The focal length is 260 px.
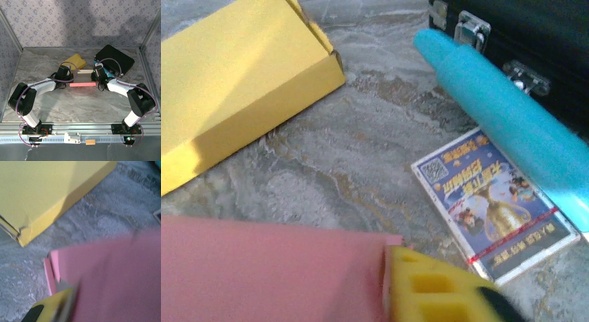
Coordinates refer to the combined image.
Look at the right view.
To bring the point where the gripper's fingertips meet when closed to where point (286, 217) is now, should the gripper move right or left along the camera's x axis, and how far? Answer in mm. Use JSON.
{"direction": "left", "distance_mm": 69}

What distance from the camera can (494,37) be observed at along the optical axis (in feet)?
0.581

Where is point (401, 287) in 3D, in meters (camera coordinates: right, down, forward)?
(0.006, 0.031, 0.064)

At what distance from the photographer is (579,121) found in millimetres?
173

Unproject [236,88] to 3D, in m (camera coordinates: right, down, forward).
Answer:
(-0.114, -0.059, 0.212)

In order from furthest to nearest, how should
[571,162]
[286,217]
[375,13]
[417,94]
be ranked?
[375,13] > [417,94] > [286,217] > [571,162]

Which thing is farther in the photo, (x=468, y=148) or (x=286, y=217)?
(x=286, y=217)

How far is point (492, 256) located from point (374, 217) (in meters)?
0.080

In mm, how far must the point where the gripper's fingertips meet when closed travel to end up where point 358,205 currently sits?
101

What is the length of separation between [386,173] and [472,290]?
0.140 meters

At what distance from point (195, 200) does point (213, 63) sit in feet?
0.392

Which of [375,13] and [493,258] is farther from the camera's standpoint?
[375,13]

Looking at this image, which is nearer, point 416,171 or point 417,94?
point 416,171

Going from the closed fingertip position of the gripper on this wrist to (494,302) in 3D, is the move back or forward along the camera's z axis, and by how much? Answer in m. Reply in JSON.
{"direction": "back", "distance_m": 0.036}

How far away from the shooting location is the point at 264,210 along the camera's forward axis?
203 mm

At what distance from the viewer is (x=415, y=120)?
0.214 m

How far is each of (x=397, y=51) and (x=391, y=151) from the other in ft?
0.343

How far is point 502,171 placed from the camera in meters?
0.167

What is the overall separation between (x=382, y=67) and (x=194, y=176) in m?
0.189

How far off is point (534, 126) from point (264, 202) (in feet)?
0.641

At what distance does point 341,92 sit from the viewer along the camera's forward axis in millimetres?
237

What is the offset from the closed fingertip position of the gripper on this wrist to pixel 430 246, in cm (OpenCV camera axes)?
(3.6, 2.1, 8.1)

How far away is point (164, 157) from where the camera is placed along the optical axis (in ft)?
0.643

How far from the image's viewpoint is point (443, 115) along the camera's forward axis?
211 millimetres

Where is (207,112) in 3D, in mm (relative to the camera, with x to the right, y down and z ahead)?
(-134, -38, 206)

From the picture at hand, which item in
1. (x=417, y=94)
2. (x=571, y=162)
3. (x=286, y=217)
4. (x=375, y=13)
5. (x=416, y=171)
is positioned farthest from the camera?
(x=375, y=13)

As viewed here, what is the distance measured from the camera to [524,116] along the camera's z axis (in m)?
0.152
